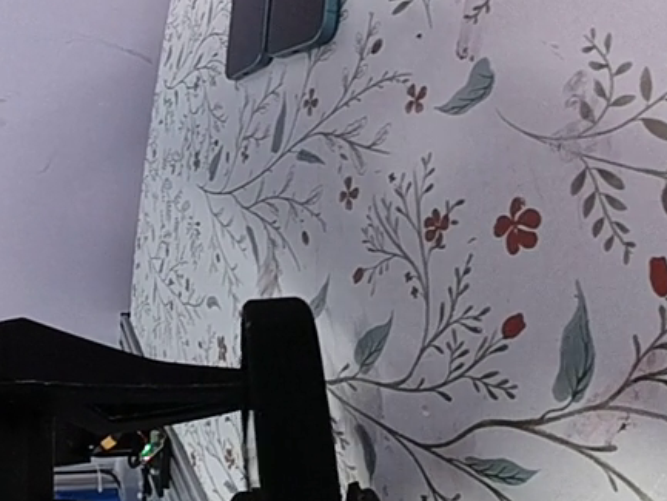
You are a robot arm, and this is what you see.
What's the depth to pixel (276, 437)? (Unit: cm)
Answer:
8.9 centimeters
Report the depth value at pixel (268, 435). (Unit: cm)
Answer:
8.9 centimeters
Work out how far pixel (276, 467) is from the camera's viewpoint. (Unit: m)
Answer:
0.085 meters
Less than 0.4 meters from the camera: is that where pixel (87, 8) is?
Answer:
no
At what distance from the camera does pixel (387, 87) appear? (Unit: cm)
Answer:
20.4 centimeters
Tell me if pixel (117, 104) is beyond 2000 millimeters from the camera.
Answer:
no
